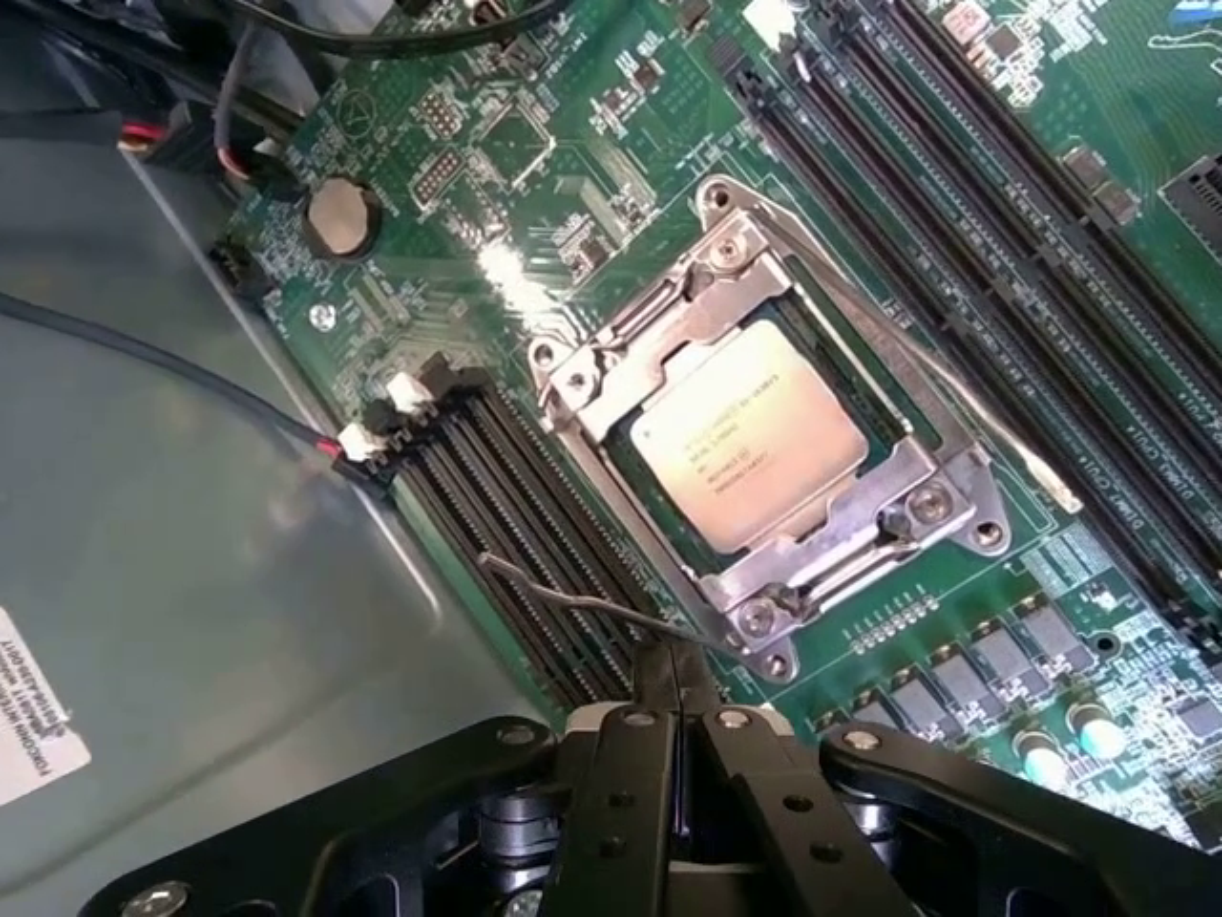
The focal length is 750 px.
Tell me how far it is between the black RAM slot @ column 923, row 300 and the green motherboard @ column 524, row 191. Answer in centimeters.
9.8
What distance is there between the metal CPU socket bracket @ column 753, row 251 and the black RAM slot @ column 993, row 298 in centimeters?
5.0
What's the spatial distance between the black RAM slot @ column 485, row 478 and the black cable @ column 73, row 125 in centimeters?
12.3
